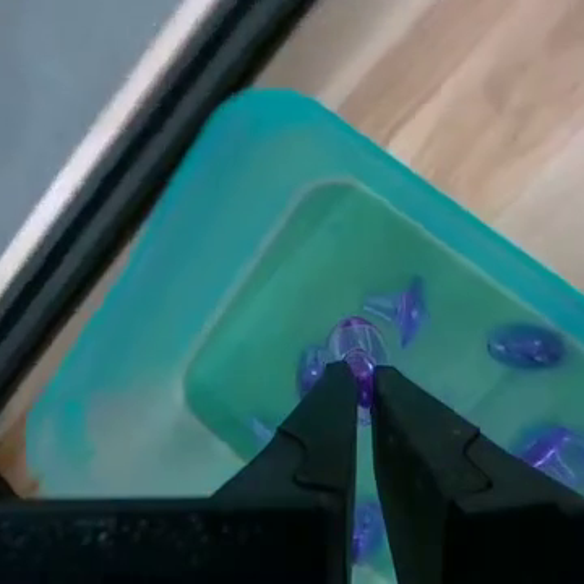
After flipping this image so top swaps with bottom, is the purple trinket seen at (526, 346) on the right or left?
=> Right
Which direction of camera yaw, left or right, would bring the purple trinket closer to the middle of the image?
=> Right
